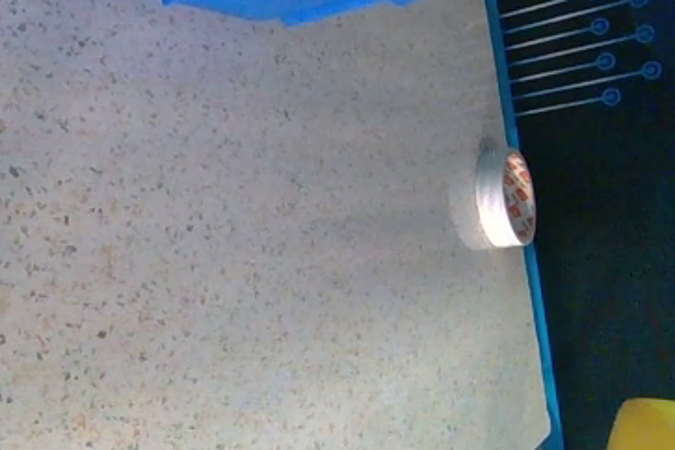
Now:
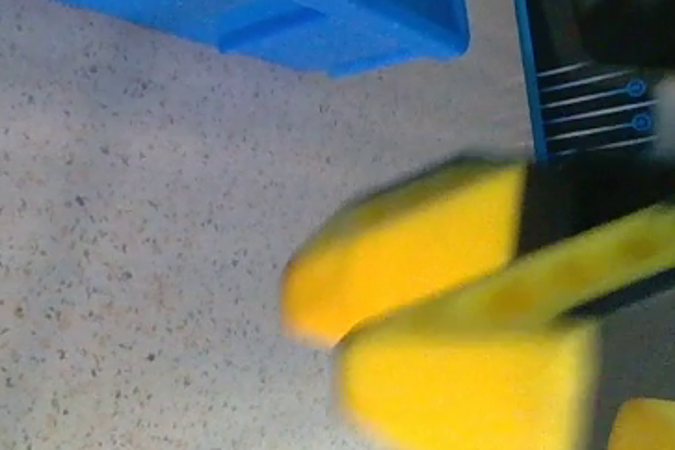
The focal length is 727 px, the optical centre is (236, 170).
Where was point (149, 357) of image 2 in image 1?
[100, 335]
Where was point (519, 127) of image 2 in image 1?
[483, 71]
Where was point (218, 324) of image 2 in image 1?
[174, 294]
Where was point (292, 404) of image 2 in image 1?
[257, 370]
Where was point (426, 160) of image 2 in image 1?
[389, 109]
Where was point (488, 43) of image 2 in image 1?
out of view
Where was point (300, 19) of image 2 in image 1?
out of view
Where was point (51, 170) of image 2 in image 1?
out of view
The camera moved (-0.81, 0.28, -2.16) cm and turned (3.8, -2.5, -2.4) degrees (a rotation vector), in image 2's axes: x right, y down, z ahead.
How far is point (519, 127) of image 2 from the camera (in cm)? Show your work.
Match in image 1: (483, 71)
Lens distortion: small
Corrected for the turn = (483, 71) rotated by (-3.8, 2.5, 2.4) degrees = (520, 130)
Disparity in y = 130 − 127 = 3 px, too small to triangulate
Depth ≈ 71.9 cm
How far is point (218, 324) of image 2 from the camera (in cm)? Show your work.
Match in image 1: (174, 294)
Lens distortion: small
Corrected for the turn = (174, 294) rotated by (-3.8, 2.5, 2.4) degrees = (199, 342)
Disparity in x = 199 − 218 = -19 px
Pixels from centre = 199 − 236 = -37 px
Depth = (focal length × move right − pixels from centre × move ahead) / disparity = (727 × (-0.81) − (-37) × (-2.16)) / (-19) = (-588.87 − 79.92) / (-19) = -668.79 / (-19) = 35.2 cm
